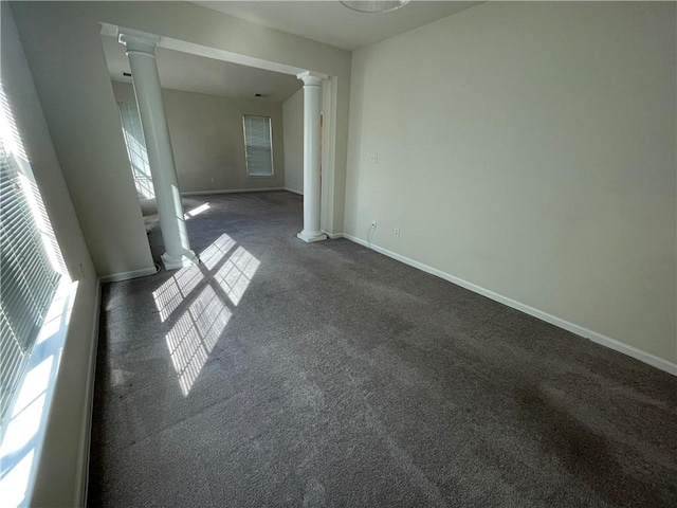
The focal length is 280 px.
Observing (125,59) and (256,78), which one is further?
(256,78)

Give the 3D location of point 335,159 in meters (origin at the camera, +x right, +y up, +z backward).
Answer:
(-0.04, 1.30, -3.82)

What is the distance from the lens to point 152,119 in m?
2.54

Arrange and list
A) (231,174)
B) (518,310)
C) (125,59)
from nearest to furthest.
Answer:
(518,310) < (125,59) < (231,174)

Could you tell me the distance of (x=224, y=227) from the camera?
4.62 m

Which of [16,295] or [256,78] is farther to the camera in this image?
[256,78]

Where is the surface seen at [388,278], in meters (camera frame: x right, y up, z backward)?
(0.54, -0.27, -3.01)

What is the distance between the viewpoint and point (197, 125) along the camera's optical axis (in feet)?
23.1

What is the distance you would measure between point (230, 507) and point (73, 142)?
277 cm

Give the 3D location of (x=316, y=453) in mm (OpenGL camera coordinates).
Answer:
(-99, -907, -1264)

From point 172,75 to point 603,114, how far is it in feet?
23.1

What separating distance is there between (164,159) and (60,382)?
7.19ft

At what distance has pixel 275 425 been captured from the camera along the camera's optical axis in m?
1.38

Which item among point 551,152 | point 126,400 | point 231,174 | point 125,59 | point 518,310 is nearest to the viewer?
point 126,400

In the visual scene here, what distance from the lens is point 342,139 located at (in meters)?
3.78

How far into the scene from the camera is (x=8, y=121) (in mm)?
1542

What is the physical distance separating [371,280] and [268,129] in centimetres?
692

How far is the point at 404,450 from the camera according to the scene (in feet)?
4.24

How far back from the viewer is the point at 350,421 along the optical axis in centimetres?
142

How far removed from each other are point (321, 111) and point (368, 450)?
11.9ft

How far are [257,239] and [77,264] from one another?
221cm

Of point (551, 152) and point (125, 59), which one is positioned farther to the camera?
point (125, 59)

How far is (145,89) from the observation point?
2.45m
